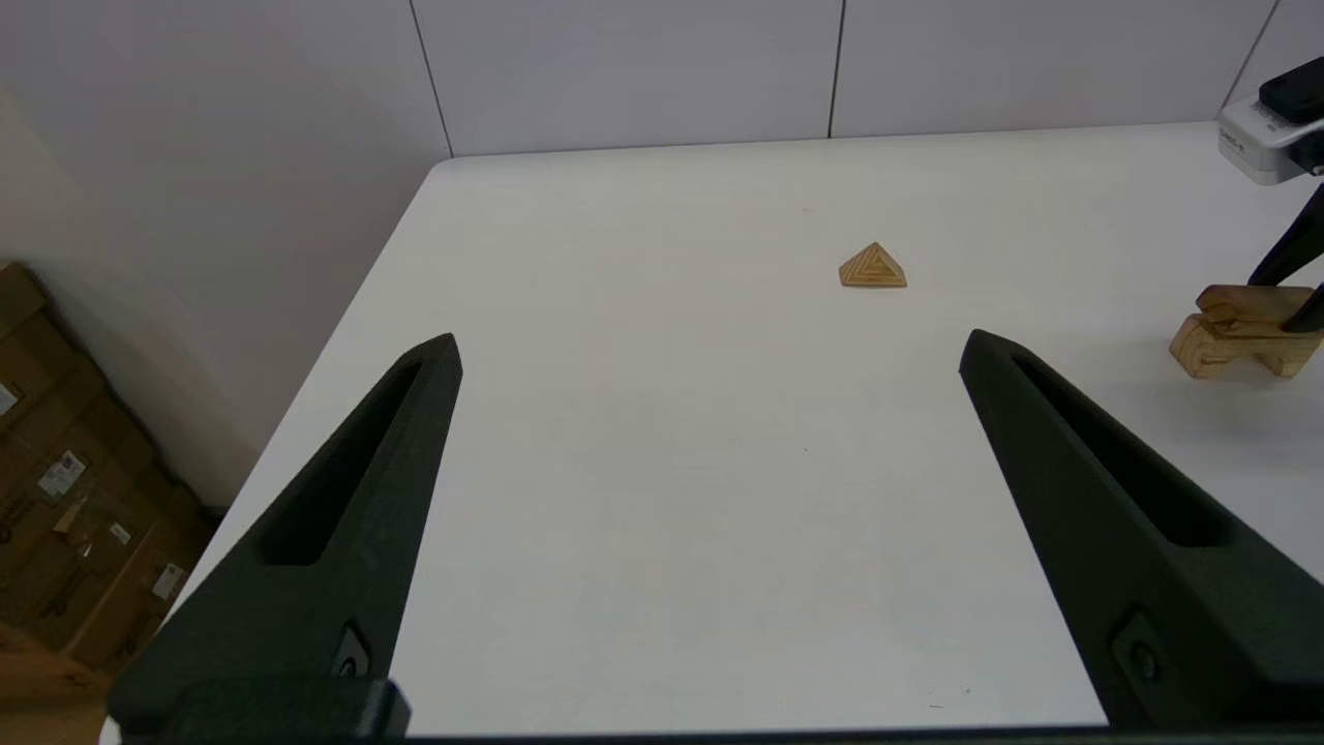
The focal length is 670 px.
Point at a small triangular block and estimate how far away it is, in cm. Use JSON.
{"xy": [871, 270], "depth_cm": 49.5}
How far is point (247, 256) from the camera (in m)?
0.79
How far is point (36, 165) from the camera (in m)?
0.77
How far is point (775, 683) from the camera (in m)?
0.28
